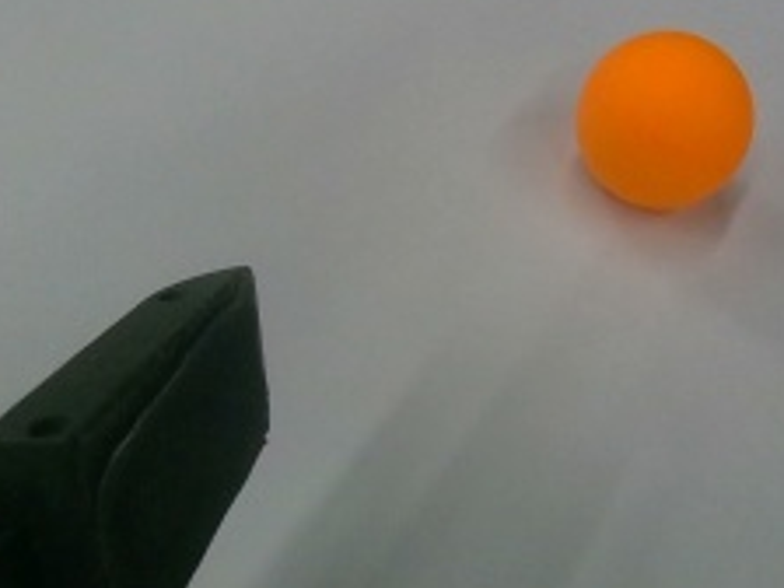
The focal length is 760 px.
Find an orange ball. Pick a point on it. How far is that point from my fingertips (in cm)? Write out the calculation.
Where the fingertips would meet: pixel (572, 306), depth ~ 11.4 cm
Orange ball: pixel (663, 99), depth ~ 15.9 cm
Forward = object depth - fingertip depth = 15.9 - 11.4 = 4.5 cm
Right of the fingertips ~ 2.3 cm
Down from the fingertips ~ -4.0 cm
Distance = sqrt(forward**2 + right**2 + down**2) = sqrt(4.5**2 + 2.3**2 + (-4.0)**2) = 6.4 cm
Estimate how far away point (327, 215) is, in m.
0.17
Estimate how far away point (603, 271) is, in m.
0.17
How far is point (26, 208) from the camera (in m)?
0.16
